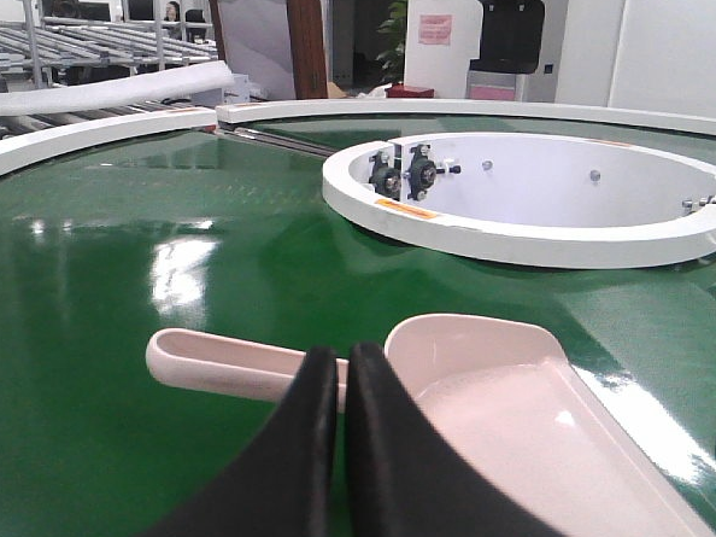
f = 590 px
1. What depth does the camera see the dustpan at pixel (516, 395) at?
41.6 centimetres
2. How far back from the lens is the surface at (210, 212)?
76.9 centimetres
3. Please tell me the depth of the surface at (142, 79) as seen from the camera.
179.4 centimetres
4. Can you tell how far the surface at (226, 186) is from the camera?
89.3 centimetres
